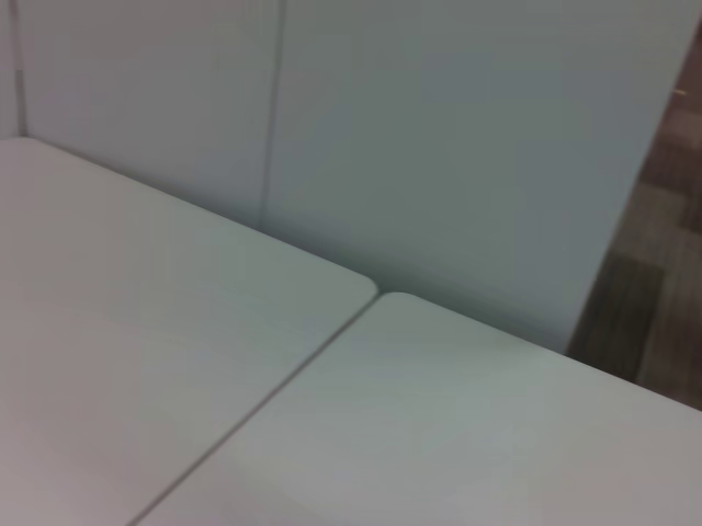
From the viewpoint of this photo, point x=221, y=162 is 81.5 cm away.
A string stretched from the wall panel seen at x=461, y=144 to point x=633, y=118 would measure 15.5 cm.
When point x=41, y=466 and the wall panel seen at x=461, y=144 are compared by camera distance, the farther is the wall panel seen at x=461, y=144.
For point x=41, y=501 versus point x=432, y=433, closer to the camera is point x=41, y=501.
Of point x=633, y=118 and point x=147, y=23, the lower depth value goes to point x=633, y=118.
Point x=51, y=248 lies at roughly 72.6 cm from the camera.
